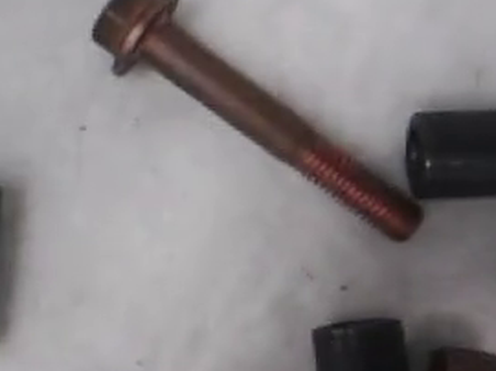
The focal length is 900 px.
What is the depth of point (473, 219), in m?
0.181
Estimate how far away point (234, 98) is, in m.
0.171
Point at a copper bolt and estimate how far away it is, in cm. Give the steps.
Position in the image: (136, 26)
Edges: (111, 2), (344, 205)
Apparent size = √((344 - 111)² + (205 - 2)²) = 309 px
Real size ≈ 5.8 cm
Distance from the camera = focal length × real size / apparent size = 900 × 5.8 / 309 = 16.9 cm
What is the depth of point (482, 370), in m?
0.167
